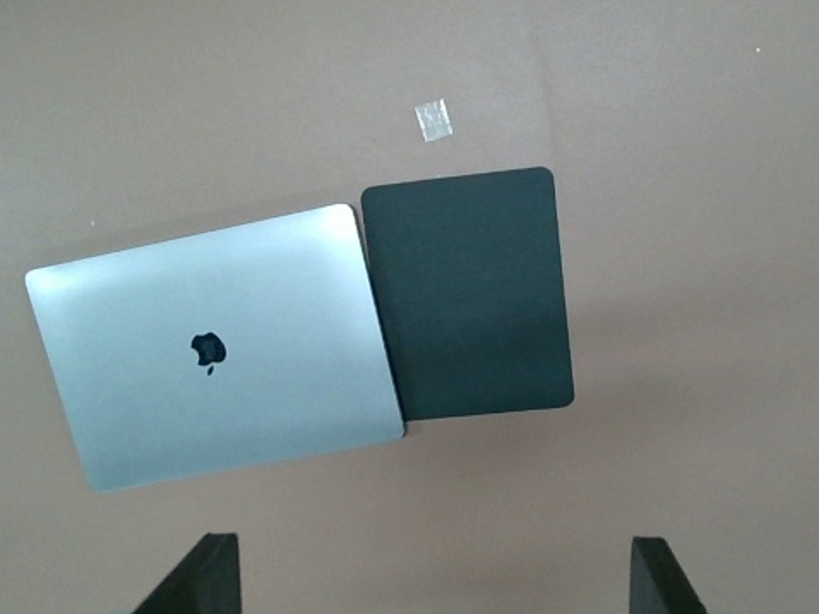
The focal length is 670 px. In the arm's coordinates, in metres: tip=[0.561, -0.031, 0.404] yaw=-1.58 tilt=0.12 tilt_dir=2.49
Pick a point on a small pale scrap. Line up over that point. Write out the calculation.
Small pale scrap: at (432, 114)
Where the gripper would land: (502, 283)
Gap right in the image ≈ -0.055 m
Gap up in the image ≈ 0.141 m
Image right, in the arm's axes = (cos(yaw), sin(yaw)) = (cos(-1.58), sin(-1.58)) = (-0.009, -1.000)
Image up, in the arm's axes = (-sin(yaw), cos(yaw)) = (1.000, -0.009)
Move = gap right × image right + gap up × image up = -0.055 × (-0.009, -1.000) + 0.141 × (1.000, -0.009) = (0.141, 0.054) m
Goal = tip + move = (0.561, -0.031) + (0.141, 0.054) = (0.702, 0.023) m
Length of the move = √(0.141² + 0.054²) = 0.151 m
Lined up before the move (within 0.02 m)? 0.151 ≥ 0.02, so no
